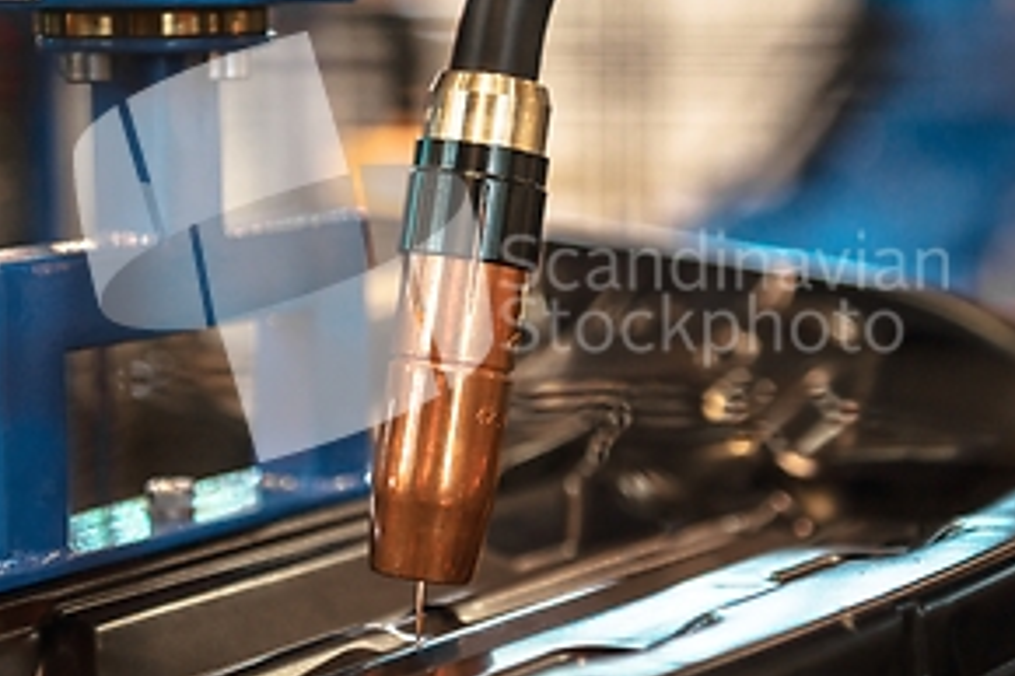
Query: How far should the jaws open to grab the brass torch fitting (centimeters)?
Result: 2.4 cm
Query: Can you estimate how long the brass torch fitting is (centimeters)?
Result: 10.5 cm
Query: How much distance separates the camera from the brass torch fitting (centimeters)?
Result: 63.0 cm
